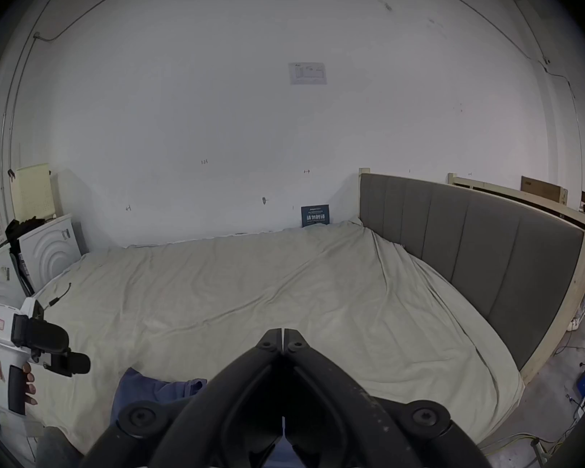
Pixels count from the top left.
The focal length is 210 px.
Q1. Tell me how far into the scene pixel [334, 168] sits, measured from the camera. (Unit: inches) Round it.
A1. About 48 in.

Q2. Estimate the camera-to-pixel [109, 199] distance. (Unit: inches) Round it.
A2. 43 in or so.

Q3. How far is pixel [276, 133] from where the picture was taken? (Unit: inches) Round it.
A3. Pixel [276, 133] sits about 44 in away.

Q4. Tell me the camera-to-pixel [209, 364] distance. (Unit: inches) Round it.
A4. The camera is 14 in from pixel [209, 364].

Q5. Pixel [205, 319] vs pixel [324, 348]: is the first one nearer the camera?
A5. No.

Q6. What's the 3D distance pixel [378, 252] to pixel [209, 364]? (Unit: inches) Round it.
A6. About 26 in.

